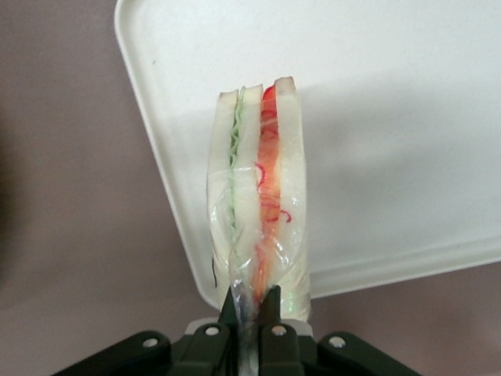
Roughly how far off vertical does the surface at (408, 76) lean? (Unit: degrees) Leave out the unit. 90
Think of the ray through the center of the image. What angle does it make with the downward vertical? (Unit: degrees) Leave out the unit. 19
